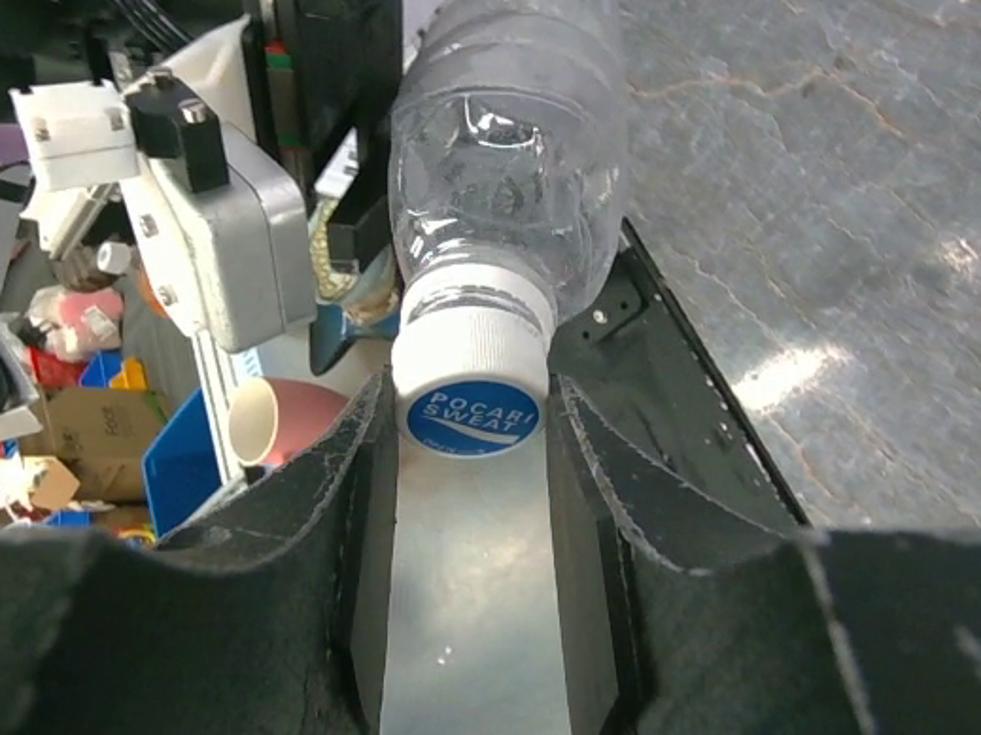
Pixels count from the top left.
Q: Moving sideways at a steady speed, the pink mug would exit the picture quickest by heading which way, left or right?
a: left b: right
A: a
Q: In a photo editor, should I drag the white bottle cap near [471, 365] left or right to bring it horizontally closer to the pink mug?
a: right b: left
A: b
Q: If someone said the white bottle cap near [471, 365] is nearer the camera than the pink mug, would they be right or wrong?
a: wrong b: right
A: b
